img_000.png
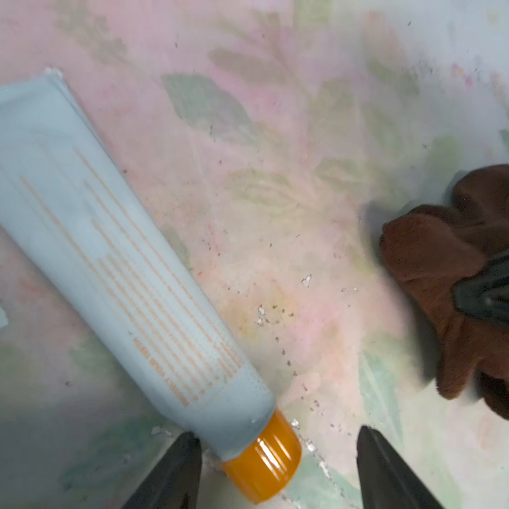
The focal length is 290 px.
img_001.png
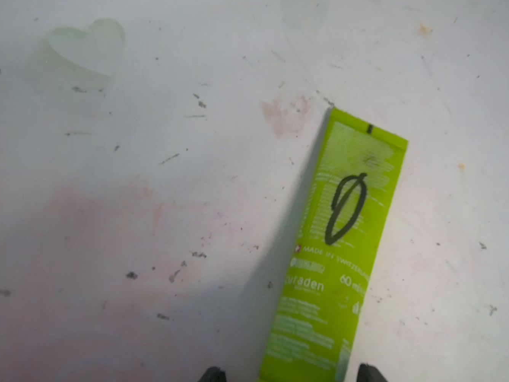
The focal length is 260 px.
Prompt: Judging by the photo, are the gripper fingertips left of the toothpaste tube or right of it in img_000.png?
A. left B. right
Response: B

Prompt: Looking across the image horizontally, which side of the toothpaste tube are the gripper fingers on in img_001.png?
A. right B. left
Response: B

